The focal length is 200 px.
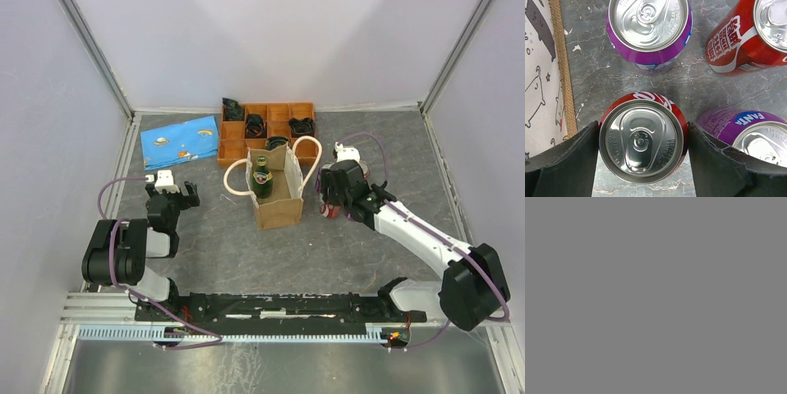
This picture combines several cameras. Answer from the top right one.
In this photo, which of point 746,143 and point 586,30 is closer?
point 746,143

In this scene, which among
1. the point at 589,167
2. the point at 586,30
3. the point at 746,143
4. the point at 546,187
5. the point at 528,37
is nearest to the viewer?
the point at 546,187

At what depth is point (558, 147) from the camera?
9.3 centimetres

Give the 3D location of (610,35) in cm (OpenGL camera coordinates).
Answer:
(-3.3, 4.6, -14.4)

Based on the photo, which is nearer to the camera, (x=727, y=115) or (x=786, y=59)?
(x=786, y=59)

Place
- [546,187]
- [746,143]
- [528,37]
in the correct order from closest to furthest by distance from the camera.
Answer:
[546,187] < [746,143] < [528,37]

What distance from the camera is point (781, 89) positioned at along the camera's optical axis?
24.8 centimetres

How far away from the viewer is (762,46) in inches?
5.46

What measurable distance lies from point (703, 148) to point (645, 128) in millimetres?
37

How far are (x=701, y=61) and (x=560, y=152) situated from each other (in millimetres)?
201

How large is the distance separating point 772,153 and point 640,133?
91mm

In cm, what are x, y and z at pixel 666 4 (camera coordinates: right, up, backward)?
(0.7, 6.3, -13.4)

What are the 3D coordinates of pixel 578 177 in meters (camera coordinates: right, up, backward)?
(-0.038, -0.038, -0.092)

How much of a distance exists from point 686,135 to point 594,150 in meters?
0.060

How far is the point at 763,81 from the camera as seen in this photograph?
24.7cm

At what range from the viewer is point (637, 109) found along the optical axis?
12.3 centimetres

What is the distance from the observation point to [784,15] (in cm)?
13.4

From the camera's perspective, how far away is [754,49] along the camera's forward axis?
0.144m

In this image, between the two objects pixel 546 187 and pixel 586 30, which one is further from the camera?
pixel 586 30

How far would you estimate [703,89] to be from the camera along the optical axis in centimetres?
24.7

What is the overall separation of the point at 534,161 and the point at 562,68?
7.51 inches

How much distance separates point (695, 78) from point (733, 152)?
164 mm

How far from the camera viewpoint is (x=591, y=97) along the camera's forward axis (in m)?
0.247
